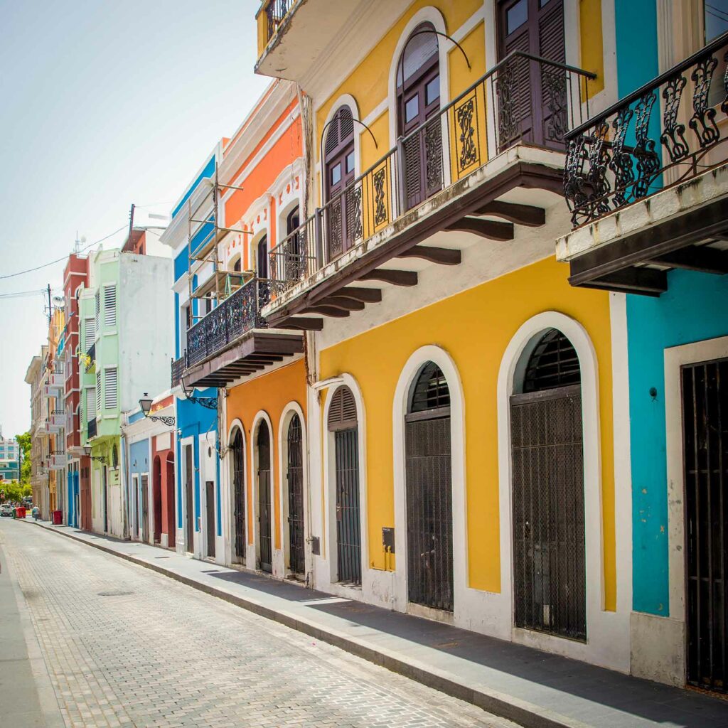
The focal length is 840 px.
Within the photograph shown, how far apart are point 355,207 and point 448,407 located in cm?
292

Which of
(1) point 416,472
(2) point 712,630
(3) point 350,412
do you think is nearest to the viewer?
(2) point 712,630

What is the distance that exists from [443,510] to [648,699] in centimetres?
397

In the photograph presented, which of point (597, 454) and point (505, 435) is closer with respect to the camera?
point (597, 454)

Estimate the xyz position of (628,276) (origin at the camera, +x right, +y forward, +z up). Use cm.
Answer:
(198, 629, 66)

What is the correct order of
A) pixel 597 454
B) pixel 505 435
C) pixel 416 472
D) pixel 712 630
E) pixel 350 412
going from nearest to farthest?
pixel 712 630
pixel 597 454
pixel 505 435
pixel 416 472
pixel 350 412

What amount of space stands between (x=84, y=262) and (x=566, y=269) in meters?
44.0

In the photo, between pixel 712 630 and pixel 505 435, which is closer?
pixel 712 630

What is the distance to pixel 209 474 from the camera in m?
19.6

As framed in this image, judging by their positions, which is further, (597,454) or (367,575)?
(367,575)

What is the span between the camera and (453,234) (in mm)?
8688

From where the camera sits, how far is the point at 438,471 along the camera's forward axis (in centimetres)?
982

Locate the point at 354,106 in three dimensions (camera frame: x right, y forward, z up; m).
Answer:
(-0.14, 11.82, 3.62)

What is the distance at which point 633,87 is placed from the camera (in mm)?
6836

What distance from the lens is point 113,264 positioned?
113ft

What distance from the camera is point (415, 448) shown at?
10.3 m

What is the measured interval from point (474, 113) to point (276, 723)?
6.29 meters

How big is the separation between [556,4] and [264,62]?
20.4ft

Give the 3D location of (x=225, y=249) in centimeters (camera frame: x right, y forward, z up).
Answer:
(-307, 1861, 255)

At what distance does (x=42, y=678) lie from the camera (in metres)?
7.59

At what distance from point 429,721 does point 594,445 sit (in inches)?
105

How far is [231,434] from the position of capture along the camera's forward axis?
59.6 ft

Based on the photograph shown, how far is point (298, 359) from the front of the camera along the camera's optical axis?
46.9 feet
